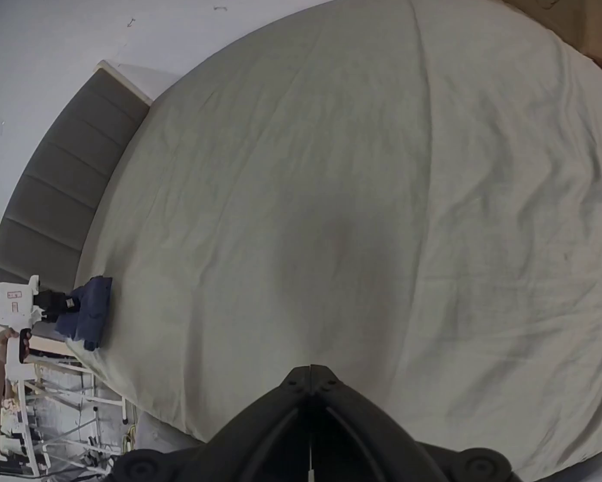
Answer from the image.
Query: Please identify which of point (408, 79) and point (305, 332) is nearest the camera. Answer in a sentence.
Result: The nearer one is point (305, 332).
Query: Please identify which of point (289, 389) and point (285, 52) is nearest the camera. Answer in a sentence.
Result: The nearer one is point (289, 389).
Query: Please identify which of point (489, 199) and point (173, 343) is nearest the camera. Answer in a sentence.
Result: The nearer one is point (489, 199).
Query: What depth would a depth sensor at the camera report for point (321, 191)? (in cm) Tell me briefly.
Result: Roughly 26.5 centimetres from the viewpoint.
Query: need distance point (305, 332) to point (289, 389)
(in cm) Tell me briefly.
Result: Around 13.5 centimetres, point to point.
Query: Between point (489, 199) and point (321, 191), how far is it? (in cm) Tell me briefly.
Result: Roughly 17.3 centimetres.
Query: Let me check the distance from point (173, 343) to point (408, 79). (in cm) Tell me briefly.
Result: Around 48.9 centimetres.
